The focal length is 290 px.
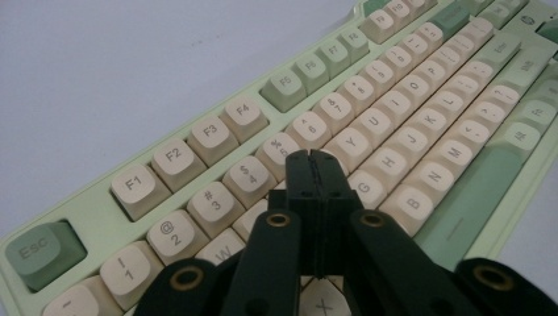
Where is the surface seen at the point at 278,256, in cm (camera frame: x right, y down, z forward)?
(0.0, 2.0, 5.8)

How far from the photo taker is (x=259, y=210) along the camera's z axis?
0.116 meters

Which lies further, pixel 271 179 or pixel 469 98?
pixel 469 98

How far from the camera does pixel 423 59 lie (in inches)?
6.85

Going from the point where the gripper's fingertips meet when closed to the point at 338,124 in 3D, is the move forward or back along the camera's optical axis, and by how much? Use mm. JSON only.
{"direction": "forward", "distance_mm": 28}

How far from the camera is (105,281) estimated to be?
97 millimetres

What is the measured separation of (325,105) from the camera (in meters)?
0.143

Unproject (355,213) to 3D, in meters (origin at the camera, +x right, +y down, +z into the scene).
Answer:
(0.019, 0.014, 0.071)

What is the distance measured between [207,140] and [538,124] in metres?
0.170

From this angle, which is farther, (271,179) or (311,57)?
(311,57)

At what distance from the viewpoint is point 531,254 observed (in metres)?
0.139

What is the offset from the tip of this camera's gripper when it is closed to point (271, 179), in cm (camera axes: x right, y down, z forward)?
(-1.3, 0.2, 1.0)

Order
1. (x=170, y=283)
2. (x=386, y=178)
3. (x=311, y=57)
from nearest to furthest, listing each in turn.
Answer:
(x=170, y=283)
(x=386, y=178)
(x=311, y=57)

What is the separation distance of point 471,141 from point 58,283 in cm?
18.6

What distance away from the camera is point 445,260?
11.0 cm

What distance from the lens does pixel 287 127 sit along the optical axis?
0.138m

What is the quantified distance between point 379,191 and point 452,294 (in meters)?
0.078

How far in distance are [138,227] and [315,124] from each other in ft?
0.290

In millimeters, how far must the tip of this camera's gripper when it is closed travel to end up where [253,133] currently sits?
39

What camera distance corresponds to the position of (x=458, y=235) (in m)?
0.115

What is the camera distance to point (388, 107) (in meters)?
0.148

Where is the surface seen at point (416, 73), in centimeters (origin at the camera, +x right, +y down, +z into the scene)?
(7.9, -4.9, 16.4)

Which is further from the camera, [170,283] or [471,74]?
[471,74]

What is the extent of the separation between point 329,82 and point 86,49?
18.9 centimetres

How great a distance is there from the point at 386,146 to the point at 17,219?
7.40 inches

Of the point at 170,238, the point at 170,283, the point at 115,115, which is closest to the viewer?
the point at 170,283

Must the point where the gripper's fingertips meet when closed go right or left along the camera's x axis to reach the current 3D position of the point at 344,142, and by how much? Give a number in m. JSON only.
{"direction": "right", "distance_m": 0.021}
